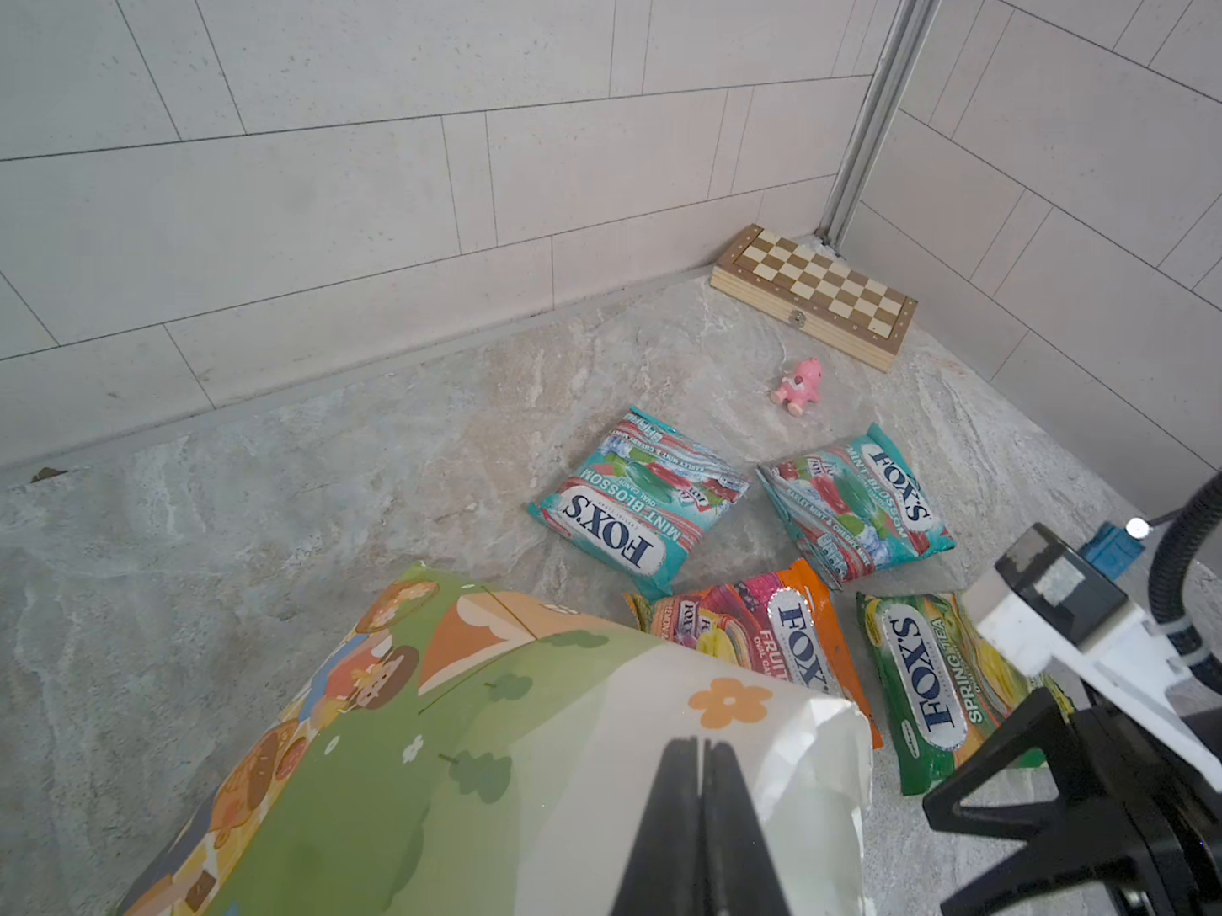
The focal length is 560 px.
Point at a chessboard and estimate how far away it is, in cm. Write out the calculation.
Pixel: (803, 286)
Opposite edges: (727, 249), (903, 336)
Size in the image = √((903 - 727)² + (336 - 249)²) = 196 px
Physical size ≈ 24.2 cm
Distance = focal length × physical size / size in the image = 560 × 24.2 / 196 = 69.1 cm
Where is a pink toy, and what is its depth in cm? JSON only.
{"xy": [797, 391], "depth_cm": 60.3}
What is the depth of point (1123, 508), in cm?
61.1
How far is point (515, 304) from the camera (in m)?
0.63
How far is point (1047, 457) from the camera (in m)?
0.64
